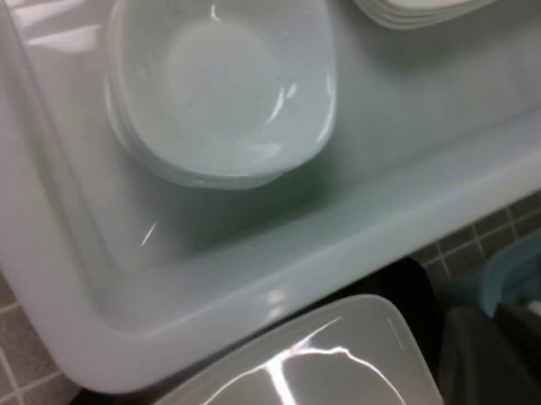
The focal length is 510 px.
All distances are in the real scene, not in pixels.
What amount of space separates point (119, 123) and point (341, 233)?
152mm

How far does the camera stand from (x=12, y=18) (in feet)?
1.058

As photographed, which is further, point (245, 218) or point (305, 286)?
point (245, 218)

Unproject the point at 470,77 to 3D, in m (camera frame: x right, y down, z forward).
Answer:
(0.167, -0.105, 0.421)

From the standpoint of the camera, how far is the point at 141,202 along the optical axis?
1.103 feet

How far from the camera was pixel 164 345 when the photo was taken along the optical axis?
203 millimetres

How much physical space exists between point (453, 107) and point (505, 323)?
34.2 cm

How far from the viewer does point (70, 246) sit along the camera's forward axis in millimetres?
206

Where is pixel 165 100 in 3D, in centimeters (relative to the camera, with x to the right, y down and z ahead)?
(-6.1, -6.0, 30.4)

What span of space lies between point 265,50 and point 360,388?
24.7 centimetres

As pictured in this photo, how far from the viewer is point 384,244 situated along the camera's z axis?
232mm

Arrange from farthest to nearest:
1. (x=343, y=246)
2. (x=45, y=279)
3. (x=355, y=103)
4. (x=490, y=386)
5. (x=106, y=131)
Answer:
(x=355, y=103) > (x=106, y=131) > (x=343, y=246) > (x=45, y=279) > (x=490, y=386)

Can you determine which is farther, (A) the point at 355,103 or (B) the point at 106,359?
(A) the point at 355,103

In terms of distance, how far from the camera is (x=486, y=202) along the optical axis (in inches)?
9.87

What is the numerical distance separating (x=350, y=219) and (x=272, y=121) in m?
0.094

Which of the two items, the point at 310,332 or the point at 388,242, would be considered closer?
the point at 388,242

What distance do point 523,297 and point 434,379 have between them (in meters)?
0.115

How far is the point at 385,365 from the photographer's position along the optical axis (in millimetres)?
378

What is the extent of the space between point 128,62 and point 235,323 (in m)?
0.164

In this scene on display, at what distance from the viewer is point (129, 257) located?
33.2 centimetres

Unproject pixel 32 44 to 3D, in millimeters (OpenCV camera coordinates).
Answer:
(-144, -96, 323)

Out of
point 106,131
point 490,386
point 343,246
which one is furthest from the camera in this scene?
point 106,131

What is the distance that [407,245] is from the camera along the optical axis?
0.236 meters
